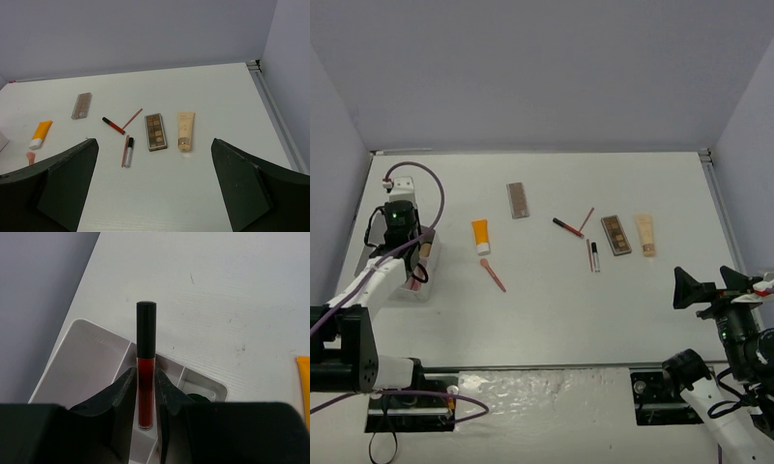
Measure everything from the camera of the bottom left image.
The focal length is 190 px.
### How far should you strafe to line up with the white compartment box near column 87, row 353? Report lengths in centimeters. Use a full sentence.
The sideways correction needed to align the end effector with the white compartment box near column 87, row 353 is 6.0 cm left.

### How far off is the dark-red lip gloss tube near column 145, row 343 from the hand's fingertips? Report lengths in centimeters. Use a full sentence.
The dark-red lip gloss tube near column 145, row 343 sits 3.3 cm from the gripper's fingertips.

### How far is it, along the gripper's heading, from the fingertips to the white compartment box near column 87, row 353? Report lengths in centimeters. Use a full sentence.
Counting only the direction the gripper points, the white compartment box near column 87, row 353 is ahead of the jaw tips by 3.5 cm.

